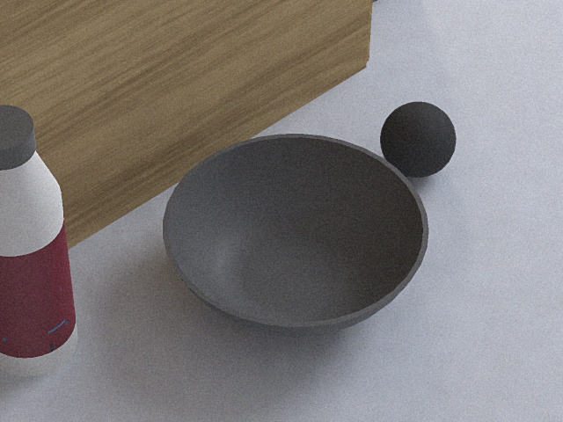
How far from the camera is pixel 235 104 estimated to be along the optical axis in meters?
0.985

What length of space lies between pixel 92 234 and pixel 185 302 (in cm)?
7.2

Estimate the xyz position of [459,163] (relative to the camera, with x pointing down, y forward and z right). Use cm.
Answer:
(-2.7, 100.2, 10.2)

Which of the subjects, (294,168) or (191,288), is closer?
(191,288)

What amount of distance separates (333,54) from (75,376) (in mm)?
260

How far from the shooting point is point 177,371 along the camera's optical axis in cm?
89.5

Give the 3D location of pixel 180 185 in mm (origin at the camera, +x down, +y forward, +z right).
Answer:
(-13, 929, -53)

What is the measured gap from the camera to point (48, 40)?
848mm

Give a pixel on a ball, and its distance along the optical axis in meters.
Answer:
(418, 139), 0.963 meters

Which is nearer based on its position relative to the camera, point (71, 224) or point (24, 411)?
point (24, 411)

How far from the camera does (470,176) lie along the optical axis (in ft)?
3.264

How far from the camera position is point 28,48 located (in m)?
0.841

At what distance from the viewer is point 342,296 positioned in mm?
925

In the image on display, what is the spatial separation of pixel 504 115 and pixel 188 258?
0.227 meters

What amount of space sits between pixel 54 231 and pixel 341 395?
17.0 centimetres

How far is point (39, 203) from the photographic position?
2.676 ft

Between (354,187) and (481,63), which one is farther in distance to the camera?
(481,63)

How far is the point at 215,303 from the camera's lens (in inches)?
34.31
